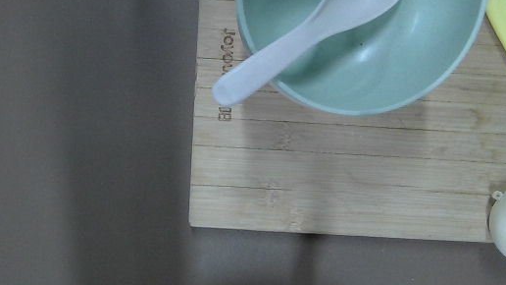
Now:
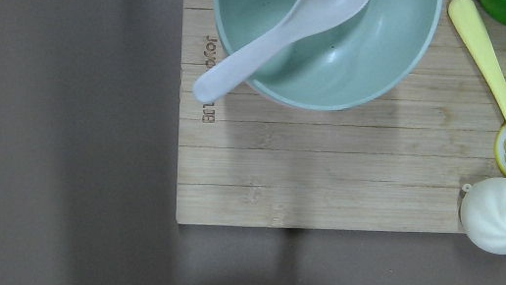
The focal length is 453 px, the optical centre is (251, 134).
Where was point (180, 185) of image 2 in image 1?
[194, 186]
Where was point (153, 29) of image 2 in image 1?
[167, 20]
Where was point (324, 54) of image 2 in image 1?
[351, 52]
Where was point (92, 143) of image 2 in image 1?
[102, 140]
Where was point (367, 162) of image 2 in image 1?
[391, 166]
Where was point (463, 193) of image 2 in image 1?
[493, 200]
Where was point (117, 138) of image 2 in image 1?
[128, 135]
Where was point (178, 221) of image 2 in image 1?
[191, 224]
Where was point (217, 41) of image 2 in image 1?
[235, 35]
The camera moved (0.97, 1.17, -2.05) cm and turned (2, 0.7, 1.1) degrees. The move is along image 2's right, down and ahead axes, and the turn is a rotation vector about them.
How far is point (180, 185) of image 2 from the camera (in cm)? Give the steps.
Same point in image 1: (194, 186)
Lens distortion: small
With the camera's turn undone = (194, 186) rotated by (-2, -0.7, -1.1) degrees = (189, 203)
Parallax in y = 203 - 185 = 18 px
Pixels from centre = 203 - 134 = 69 px
Depth = (focal length * move down - pixels from centre * move ahead) / parallax = (453 * 1.17 - 69 * (-2.05)) / 18 = (530.01 - (-141.45)) / 18 = 671.46 / 18 = 37.3 cm
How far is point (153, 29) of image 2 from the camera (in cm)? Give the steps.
Same point in image 1: (167, 20)
Lens distortion: small
With the camera's turn undone = (167, 20) rotated by (-2, -0.7, -1.1) degrees = (160, 38)
Parallax in y = 38 - 29 = 9 px, too small to triangulate
Depth ≈ 38.1 cm
